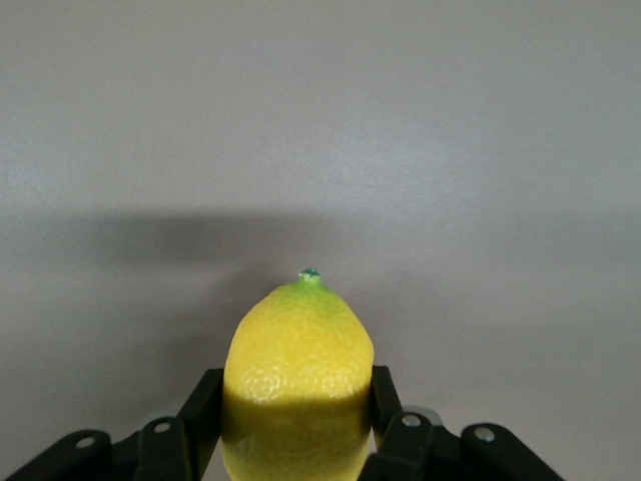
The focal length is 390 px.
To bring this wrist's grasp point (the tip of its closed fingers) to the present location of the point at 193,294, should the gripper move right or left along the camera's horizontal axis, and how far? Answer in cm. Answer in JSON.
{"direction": "left", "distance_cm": 6.1}

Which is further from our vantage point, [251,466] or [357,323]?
[357,323]

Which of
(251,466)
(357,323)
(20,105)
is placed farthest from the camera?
(20,105)

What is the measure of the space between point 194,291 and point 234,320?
0.027 metres

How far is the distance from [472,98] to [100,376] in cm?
25.7

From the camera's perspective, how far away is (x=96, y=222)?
0.209 m

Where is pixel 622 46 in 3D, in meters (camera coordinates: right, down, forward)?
(0.162, -0.106, 0.208)

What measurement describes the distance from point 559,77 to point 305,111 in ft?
0.457

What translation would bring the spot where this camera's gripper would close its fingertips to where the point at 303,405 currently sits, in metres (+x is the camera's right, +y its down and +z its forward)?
(0.005, -0.008, -0.041)

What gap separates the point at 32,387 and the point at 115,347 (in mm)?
53

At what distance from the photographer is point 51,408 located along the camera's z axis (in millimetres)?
218

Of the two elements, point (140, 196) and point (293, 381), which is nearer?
point (293, 381)

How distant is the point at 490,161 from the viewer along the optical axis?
212 mm

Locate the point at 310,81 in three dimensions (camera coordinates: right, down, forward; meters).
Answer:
(-0.006, -0.085, 0.205)

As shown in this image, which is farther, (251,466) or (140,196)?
(140,196)

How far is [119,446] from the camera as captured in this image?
11.1 centimetres

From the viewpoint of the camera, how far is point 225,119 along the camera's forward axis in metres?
0.205

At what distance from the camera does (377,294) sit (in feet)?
0.714

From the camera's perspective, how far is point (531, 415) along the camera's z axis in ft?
0.749

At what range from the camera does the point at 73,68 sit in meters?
0.200

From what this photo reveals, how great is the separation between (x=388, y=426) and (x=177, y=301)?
5.60 inches

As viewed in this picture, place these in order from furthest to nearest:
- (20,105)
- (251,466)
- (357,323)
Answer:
(20,105) > (357,323) > (251,466)

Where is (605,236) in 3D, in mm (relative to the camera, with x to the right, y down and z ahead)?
(161, -3, 219)

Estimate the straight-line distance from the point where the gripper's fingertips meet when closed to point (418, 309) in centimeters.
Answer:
8.8

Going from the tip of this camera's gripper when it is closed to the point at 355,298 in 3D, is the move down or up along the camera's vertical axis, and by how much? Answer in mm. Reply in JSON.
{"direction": "up", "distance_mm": 28}

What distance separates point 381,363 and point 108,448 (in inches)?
5.86

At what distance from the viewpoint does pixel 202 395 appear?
134mm
